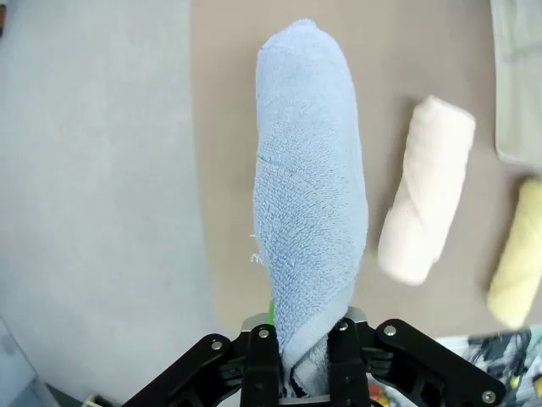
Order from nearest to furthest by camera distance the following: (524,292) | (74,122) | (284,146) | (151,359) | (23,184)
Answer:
(284,146), (524,292), (74,122), (23,184), (151,359)

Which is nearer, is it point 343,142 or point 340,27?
point 343,142

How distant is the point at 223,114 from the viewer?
0.396m

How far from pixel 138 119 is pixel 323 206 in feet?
4.617

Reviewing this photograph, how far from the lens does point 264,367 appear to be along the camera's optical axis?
0.293 ft

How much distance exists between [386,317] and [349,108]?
414mm

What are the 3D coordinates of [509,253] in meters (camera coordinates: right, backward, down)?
(0.352, -0.350, 0.068)

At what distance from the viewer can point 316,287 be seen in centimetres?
11.2

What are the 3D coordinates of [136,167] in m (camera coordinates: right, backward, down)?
(-0.648, -1.389, -0.194)

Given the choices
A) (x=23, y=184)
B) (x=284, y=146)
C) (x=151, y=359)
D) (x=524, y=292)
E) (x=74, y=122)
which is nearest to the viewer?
(x=284, y=146)

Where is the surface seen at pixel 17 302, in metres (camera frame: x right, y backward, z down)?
(-2.356, -2.059, 0.882)

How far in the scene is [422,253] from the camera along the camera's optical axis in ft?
1.102

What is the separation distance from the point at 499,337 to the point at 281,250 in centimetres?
79.4

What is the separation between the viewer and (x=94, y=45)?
48.01 inches

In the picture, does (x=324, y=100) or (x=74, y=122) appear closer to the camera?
(x=324, y=100)

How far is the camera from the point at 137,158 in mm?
1372

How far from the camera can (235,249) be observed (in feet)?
1.507

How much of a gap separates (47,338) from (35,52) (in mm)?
2396

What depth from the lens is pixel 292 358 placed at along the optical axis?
0.101 meters

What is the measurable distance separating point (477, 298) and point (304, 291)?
476 millimetres

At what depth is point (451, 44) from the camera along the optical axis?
0.314 meters

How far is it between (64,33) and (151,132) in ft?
2.771

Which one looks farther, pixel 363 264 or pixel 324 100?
pixel 363 264
